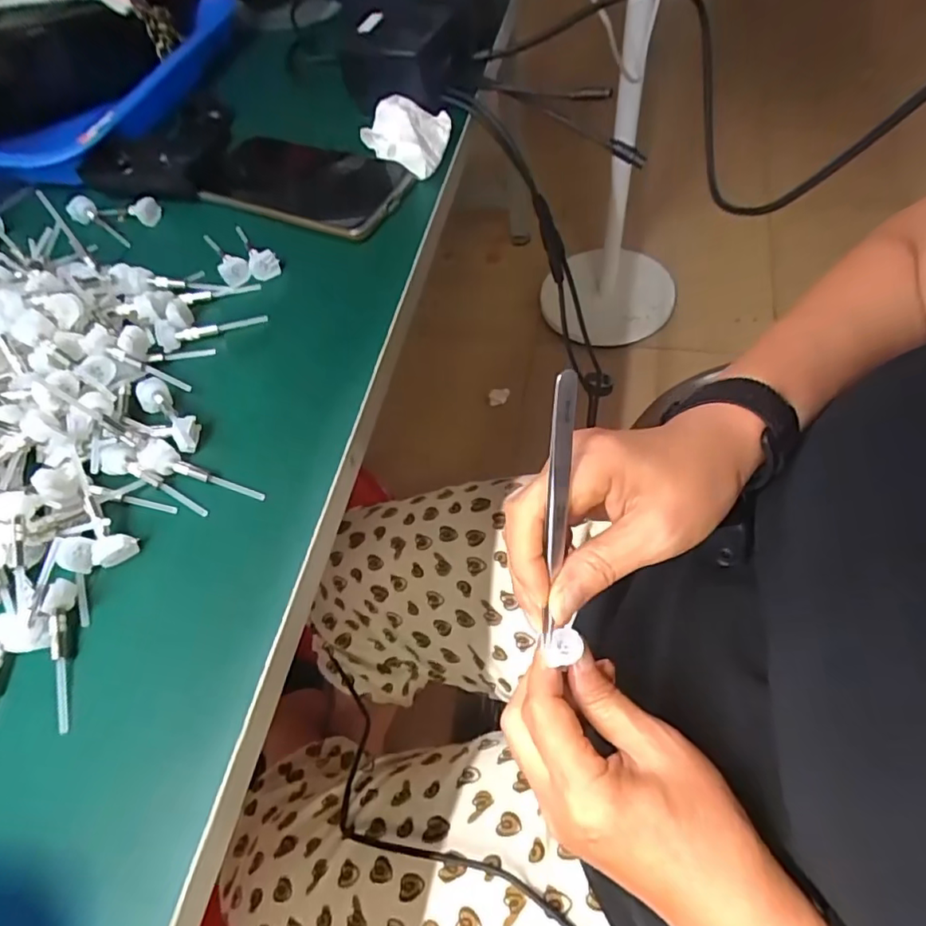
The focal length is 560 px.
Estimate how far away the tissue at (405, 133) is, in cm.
39.4
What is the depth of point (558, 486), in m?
0.235
